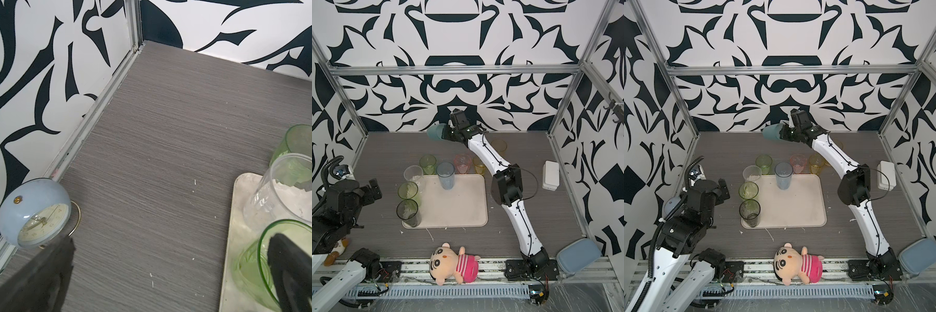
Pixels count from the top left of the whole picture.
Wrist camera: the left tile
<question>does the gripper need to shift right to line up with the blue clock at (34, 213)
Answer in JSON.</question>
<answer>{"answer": false}</answer>
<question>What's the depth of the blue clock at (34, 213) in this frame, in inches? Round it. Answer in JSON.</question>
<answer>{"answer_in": 11}</answer>
